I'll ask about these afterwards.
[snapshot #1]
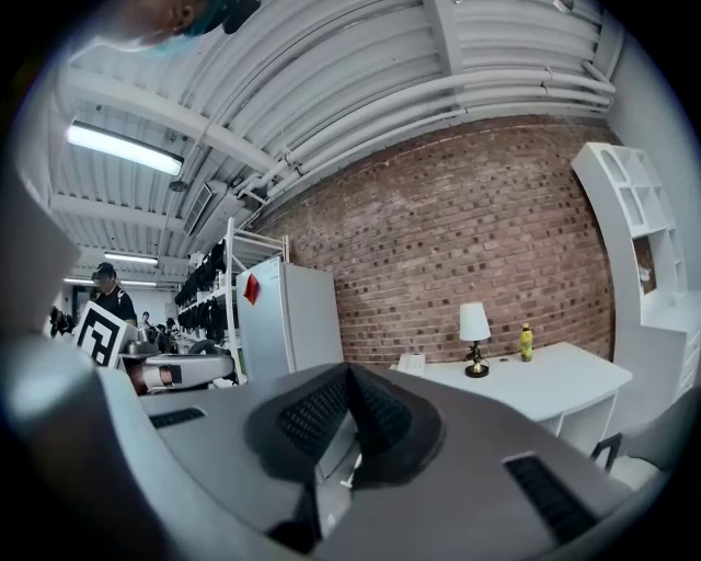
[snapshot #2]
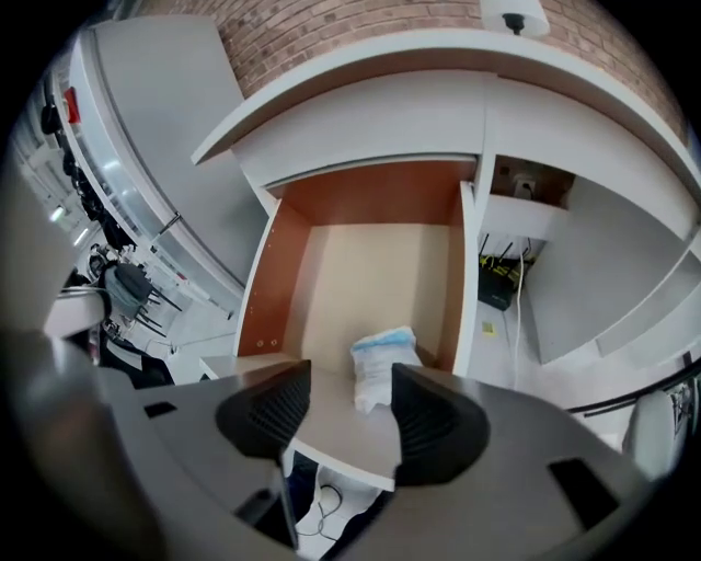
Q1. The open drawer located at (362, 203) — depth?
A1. 0.24 m

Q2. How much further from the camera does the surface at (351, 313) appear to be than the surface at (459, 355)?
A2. 0.15 m

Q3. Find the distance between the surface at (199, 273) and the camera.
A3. 0.50 m

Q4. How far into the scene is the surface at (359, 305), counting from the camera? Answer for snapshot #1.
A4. 1.27 m

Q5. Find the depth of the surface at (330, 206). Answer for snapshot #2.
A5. 0.26 m

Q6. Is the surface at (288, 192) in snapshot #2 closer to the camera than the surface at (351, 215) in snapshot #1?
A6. yes

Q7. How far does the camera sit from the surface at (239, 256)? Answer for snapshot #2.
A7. 0.55 m

